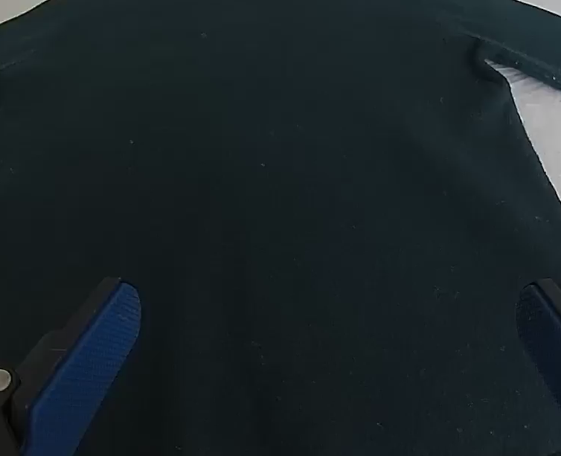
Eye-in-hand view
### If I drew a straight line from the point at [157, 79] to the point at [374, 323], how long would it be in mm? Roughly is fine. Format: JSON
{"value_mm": 296}

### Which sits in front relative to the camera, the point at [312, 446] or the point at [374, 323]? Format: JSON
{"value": "point at [312, 446]"}

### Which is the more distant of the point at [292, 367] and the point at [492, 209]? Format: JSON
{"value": "point at [492, 209]"}

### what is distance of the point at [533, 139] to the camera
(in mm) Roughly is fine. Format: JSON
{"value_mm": 355}

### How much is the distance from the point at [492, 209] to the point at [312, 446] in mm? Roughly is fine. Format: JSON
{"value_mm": 216}

